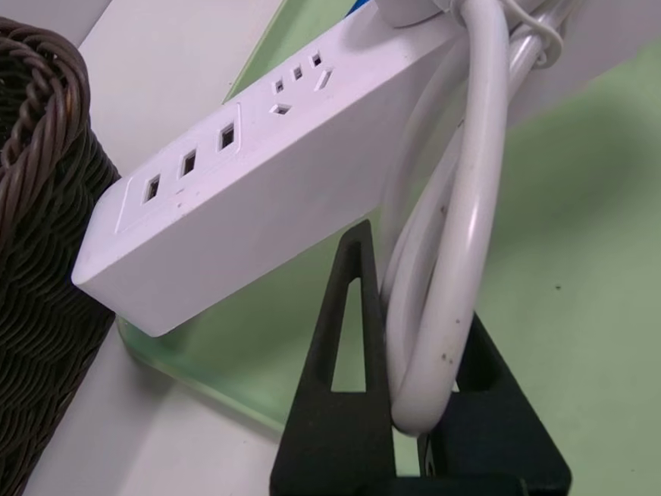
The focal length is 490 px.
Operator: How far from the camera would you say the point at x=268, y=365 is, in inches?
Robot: About 7.9 in
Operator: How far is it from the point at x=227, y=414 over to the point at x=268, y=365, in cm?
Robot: About 2.7 cm
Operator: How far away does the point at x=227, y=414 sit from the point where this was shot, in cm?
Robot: About 20.1 cm
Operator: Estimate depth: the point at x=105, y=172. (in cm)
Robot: About 19.6 cm
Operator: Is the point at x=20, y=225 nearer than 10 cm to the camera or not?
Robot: Nope
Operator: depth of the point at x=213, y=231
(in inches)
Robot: About 5.4 in
